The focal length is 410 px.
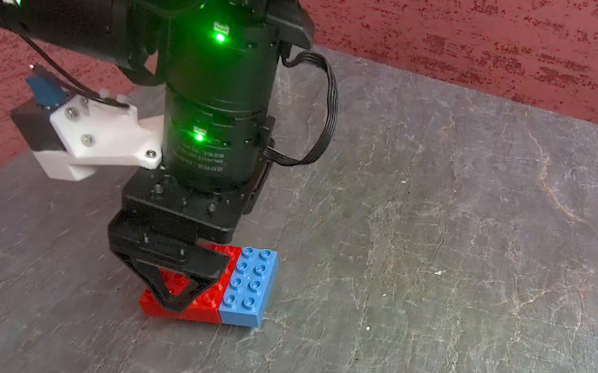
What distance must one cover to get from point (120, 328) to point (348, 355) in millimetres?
198

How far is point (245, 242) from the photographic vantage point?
1.472 ft

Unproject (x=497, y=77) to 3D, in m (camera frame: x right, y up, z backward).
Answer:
(0.349, 0.180, -0.683)

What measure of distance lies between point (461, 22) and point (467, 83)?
3.85 inches

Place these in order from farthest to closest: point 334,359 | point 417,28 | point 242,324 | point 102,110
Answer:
1. point 417,28
2. point 242,324
3. point 334,359
4. point 102,110

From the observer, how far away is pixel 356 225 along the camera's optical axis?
0.45 m

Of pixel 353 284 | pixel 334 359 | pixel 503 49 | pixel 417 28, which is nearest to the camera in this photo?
pixel 334 359

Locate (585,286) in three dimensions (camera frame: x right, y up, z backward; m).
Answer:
(0.289, -0.094, -0.361)

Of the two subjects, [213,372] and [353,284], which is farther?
[353,284]

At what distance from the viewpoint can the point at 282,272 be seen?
1.360 ft

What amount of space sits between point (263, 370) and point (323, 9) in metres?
0.68

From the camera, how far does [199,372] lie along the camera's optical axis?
0.35 metres

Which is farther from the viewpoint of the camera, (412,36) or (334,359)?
(412,36)

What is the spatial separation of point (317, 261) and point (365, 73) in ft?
1.31

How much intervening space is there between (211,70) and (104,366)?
0.26 metres

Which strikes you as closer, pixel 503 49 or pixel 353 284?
pixel 353 284

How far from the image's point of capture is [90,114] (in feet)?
0.98

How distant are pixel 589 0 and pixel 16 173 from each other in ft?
2.56

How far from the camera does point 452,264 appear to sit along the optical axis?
15.72 inches

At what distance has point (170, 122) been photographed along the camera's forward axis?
0.26 meters

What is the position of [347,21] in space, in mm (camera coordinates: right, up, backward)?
(101, 293, -811)

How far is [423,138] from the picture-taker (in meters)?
0.57

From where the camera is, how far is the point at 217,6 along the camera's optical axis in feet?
0.71
